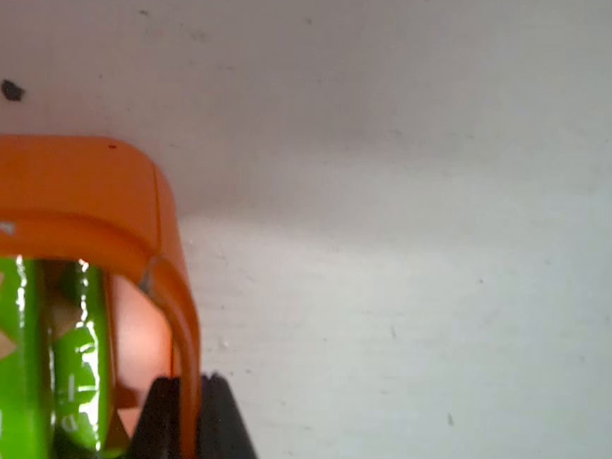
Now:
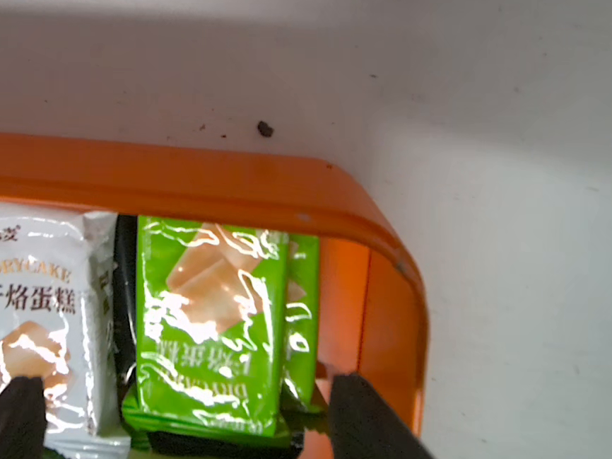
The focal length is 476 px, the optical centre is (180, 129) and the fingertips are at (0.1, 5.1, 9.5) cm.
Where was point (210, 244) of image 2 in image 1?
out of view
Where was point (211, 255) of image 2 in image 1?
out of view
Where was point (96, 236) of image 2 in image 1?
out of view
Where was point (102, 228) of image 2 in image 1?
out of view
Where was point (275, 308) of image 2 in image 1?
[30, 346]
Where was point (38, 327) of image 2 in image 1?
out of view
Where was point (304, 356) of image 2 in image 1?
[91, 392]
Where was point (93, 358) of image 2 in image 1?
out of view
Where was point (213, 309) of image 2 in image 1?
out of view
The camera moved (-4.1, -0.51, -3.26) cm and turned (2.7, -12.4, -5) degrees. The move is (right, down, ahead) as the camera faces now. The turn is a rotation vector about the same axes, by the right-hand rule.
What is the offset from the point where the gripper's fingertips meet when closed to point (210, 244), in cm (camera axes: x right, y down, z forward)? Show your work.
Match in image 1: out of view, so can't triangulate
Depth ≈ 13.3 cm
Right of the camera ≈ 0.8 cm
Down from the camera ≈ 3.0 cm
From the fingertips = (right, down, depth) - fingertips = (0.8, 3.0, 13.3) - (0.1, 5.1, 9.5) = (0.7, -2.1, 3.8) cm
Between the fingers? no
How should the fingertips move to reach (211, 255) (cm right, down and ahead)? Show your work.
Match in image 1: out of view, so can't triangulate
Depth ≈ 13.3 cm
Right of the camera ≈ 0.9 cm
Down from the camera ≈ 3.3 cm
From the fingertips = (right, down, depth) - fingertips = (0.9, 3.3, 13.3) - (0.1, 5.1, 9.5) = (0.8, -1.8, 3.8) cm
Between the fingers? no
